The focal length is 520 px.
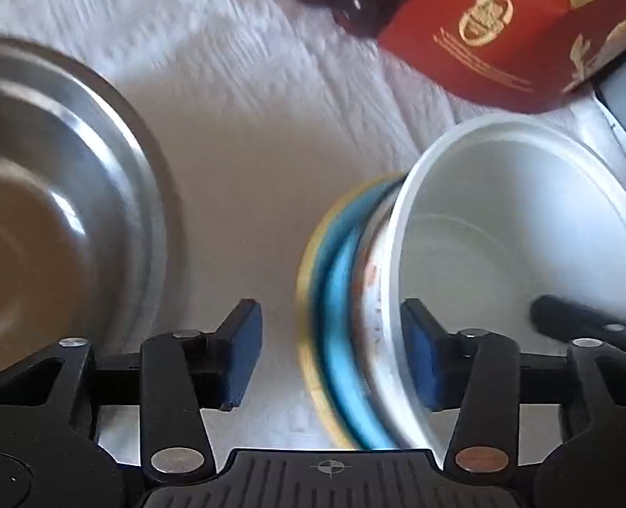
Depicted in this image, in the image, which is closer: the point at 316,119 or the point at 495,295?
the point at 495,295

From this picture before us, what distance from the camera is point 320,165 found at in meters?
0.29

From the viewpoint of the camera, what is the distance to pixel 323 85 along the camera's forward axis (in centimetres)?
31.4

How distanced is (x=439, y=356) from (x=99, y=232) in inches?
6.00

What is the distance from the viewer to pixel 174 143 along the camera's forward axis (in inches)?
9.95

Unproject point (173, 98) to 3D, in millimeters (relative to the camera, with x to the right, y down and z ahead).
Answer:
(-76, -82, 263)

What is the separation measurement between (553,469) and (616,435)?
0.01 metres

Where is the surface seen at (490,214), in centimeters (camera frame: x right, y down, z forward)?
(6.1, -1.3, 17.2)

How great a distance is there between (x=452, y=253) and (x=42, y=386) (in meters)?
0.13

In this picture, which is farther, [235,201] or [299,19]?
[299,19]

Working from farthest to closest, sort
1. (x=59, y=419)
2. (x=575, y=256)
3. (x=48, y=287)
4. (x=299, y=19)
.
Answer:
(x=299, y=19), (x=48, y=287), (x=575, y=256), (x=59, y=419)

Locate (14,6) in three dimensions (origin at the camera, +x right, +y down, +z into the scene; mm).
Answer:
(-174, -135, 234)

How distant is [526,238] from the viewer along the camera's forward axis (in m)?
0.18

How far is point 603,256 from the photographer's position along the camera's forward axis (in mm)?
168

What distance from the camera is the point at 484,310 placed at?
0.580ft

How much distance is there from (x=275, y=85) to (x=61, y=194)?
0.15 meters

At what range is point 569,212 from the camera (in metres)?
0.17

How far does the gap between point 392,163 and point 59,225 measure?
7.83 inches

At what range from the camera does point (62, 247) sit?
0.20 meters

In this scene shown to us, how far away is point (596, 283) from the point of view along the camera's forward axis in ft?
0.57

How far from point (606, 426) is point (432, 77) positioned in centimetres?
34.5

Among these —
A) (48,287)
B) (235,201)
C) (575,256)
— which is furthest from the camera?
(235,201)
